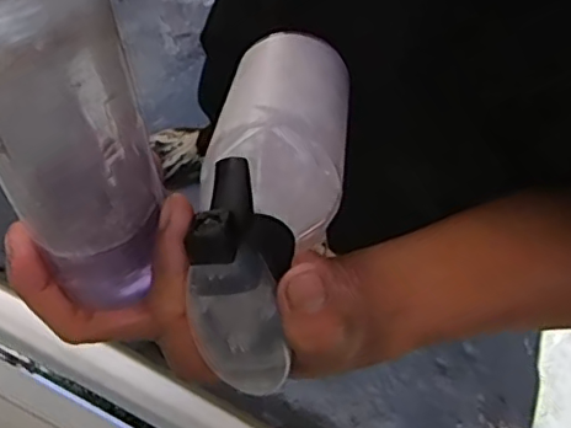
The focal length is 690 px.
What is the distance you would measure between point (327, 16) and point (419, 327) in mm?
190

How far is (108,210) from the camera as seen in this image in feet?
0.806

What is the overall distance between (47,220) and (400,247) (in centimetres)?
20.3

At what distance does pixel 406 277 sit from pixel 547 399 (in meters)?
1.166

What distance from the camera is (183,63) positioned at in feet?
4.907

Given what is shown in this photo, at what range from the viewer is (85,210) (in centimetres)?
24.5

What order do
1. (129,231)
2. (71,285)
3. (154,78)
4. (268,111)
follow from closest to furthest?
(129,231), (71,285), (268,111), (154,78)

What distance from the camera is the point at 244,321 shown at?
0.257 metres

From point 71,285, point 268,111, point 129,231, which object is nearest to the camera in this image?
point 129,231

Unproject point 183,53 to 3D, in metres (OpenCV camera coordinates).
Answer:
(-0.223, -0.353, 1.501)

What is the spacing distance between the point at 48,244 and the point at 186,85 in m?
1.285

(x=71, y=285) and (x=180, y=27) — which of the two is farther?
(x=180, y=27)

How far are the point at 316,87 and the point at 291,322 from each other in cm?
14.7

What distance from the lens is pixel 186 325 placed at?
0.263 m

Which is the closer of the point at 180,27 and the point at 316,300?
the point at 316,300

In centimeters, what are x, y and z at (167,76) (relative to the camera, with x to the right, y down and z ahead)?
(-25.6, -29.9, 148.9)

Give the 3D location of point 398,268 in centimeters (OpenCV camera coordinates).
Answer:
(6.1, 2.9, 37.2)

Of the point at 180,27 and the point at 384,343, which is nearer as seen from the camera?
the point at 384,343

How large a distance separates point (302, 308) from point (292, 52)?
0.187 meters

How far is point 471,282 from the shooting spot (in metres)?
0.367

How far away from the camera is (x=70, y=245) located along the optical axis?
0.239 meters

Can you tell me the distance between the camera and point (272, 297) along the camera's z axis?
252 mm

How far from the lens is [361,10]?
40.6 centimetres
